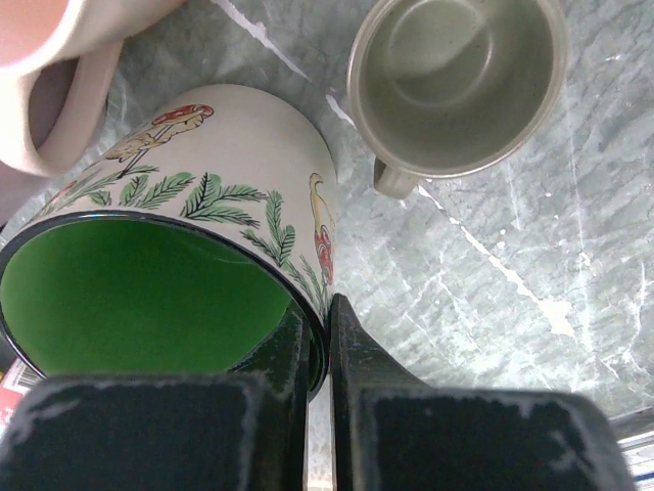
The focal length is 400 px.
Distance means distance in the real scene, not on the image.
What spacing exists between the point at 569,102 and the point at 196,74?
0.167 meters

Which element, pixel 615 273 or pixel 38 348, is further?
pixel 615 273

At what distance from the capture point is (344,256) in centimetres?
23.7

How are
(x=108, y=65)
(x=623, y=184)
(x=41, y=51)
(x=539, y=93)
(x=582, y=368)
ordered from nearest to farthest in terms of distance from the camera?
(x=41, y=51) → (x=539, y=93) → (x=108, y=65) → (x=623, y=184) → (x=582, y=368)

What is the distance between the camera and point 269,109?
163 mm

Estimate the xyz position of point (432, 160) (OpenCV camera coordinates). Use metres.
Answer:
(0.039, -0.032, 0.145)

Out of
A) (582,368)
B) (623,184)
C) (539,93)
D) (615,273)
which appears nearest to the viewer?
(539,93)

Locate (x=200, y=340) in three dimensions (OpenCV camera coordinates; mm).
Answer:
(-53, 39, 170)

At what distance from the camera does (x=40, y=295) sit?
0.127 m

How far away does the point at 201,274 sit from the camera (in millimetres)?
189

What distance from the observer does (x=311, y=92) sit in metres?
0.182

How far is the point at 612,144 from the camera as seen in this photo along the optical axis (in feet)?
0.593

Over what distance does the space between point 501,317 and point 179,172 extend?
218 millimetres

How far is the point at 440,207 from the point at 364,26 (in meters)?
0.114

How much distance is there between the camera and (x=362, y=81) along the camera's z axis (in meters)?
0.131

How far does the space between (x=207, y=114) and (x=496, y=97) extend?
108mm

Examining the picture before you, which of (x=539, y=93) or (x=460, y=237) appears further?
(x=460, y=237)

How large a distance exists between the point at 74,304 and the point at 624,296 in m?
0.279

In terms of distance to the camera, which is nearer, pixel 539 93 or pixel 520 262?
pixel 539 93

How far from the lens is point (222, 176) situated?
0.114m

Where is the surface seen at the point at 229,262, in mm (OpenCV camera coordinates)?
(-48, 7, 198)

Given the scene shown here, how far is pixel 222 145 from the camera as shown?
0.127 metres

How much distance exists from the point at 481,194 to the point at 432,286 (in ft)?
0.218
